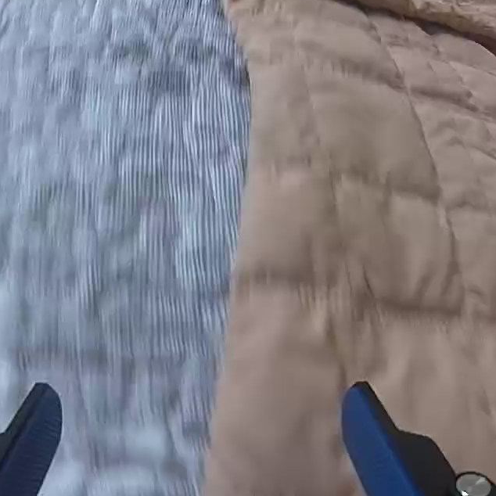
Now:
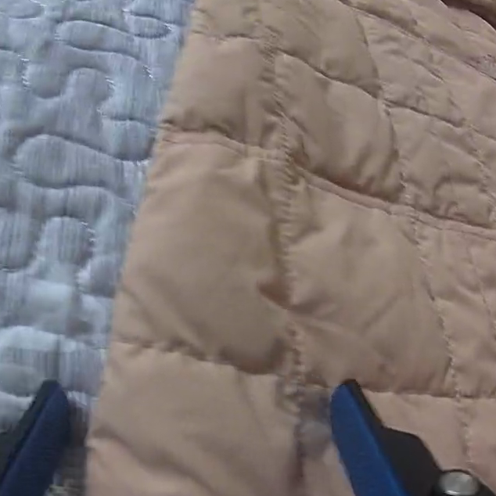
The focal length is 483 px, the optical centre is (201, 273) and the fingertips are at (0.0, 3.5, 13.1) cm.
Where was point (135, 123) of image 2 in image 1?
[207, 263]
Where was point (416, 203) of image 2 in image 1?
[476, 314]
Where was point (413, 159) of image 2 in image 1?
[473, 266]
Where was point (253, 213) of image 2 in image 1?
[324, 367]
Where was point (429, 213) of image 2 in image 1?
[489, 322]
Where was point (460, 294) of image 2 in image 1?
out of view
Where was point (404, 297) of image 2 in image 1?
[461, 421]
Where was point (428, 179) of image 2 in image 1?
[487, 285]
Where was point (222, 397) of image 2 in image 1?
out of view
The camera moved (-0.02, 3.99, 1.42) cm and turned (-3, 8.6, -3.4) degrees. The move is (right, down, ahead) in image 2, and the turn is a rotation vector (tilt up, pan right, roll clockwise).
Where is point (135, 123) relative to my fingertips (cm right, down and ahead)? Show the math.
Same point in image 1: (207, 263)
Lens distortion: small
Corrected for the turn = (207, 263) rotated by (3, -8.6, 3.4) degrees = (135, 236)
Disparity in y = 236 − 123 = 113 px
Pixels from centre = 236 − 273 = -37 px
Depth = (focal length × move down − pixels from centre × move ahead) ÷ disparity = (483 × 3.99 − (-37) × 1.42) ÷ 113 = (1927.17 − (-52.54)) ÷ 113 = 1979.71 ÷ 113 = 17.5 cm
Right of the camera ≈ -2.5 cm
Down from the camera ≈ -5.7 cm
From the fingertips = (right, down, depth) − fingertips = (-2.5, -5.7, 17.5) − (0.0, 3.5, 13.1) = (-2.5, -9.2, 4.4) cm
Is that point where the fingertips would close? no
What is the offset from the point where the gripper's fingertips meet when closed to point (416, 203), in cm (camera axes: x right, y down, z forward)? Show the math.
Same point in image 1: (476, 314)
Lens distortion: too large to triangulate
Depth by eye ≈ 17.1 cm
Right of the camera ≈ 8.3 cm
Down from the camera ≈ -2.7 cm
From the fingertips = (right, down, depth) − fingertips = (8.3, -2.7, 17.1) − (0.0, 3.5, 13.1) = (8.3, -6.2, 4.0) cm
Is that point where the fingertips would close? no
